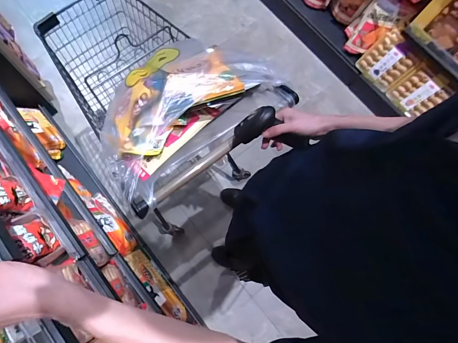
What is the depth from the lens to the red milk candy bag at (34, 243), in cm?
59.0
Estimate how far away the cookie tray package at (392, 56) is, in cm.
146.0
